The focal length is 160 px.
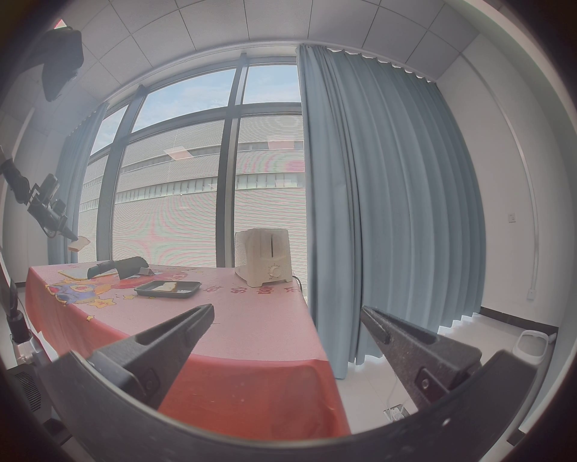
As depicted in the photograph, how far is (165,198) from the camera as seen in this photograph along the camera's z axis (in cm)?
108.7

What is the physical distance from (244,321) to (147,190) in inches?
61.57

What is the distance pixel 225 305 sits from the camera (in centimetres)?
28.5

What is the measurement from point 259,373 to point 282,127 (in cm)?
137.8

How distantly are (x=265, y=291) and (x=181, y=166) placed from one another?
130.3 centimetres

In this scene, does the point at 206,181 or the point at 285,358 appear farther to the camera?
the point at 206,181

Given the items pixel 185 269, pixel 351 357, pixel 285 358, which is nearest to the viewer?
pixel 285 358

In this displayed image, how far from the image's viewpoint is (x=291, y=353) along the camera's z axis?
0.152 metres

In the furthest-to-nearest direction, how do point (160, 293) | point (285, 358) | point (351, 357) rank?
1. point (351, 357)
2. point (160, 293)
3. point (285, 358)

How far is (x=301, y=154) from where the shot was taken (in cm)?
108.9

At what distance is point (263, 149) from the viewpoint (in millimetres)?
1097

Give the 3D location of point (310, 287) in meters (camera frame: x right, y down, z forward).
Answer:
(0.131, 0.322, 0.853)

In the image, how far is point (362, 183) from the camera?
0.897 m

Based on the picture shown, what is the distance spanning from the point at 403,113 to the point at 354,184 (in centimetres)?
94.2

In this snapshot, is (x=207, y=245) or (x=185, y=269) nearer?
(x=185, y=269)

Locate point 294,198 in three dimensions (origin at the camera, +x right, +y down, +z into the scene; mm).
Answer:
(50, -223, 1072)

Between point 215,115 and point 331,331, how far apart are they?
1838mm

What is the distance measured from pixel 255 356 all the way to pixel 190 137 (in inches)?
62.75

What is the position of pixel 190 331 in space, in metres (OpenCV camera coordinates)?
(-0.054, 0.055, 0.069)

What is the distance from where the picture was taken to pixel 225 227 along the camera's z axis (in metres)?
1.004

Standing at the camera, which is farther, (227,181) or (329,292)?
(227,181)

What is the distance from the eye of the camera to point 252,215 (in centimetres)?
106.8

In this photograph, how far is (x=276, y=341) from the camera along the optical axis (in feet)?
0.576
